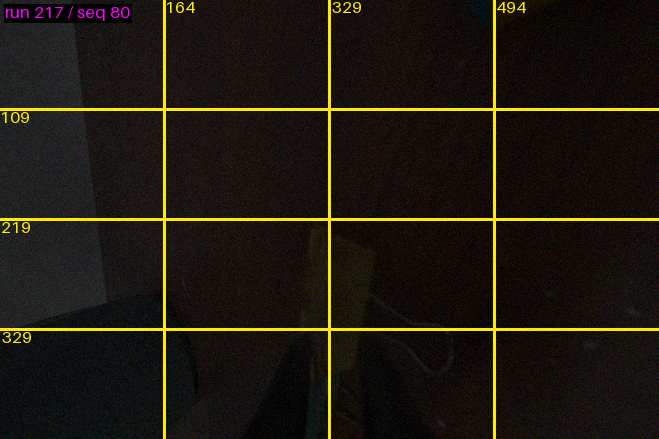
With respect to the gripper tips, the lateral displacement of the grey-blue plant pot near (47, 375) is 164 millimetres left.
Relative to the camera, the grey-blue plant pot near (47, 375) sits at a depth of 160 millimetres.
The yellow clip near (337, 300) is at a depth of 98 millimetres.
